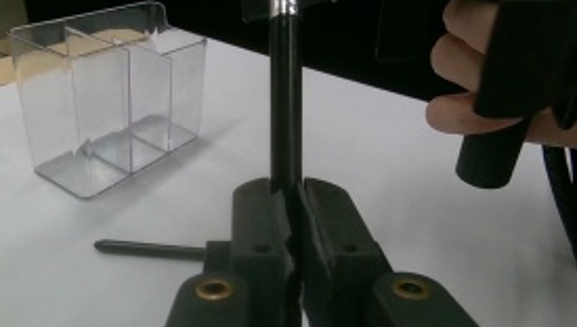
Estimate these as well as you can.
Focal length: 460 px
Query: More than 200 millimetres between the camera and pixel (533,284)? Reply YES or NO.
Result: YES.
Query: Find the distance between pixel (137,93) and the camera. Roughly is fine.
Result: Looks like 295 millimetres.
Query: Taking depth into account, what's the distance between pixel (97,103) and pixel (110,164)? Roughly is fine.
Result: My estimate is 48 millimetres.
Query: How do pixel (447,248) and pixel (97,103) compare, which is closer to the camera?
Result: Pixel (97,103), it seems.
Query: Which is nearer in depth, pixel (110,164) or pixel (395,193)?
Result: Closer: pixel (110,164)
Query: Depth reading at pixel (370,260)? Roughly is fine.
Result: It's about 68 millimetres away.
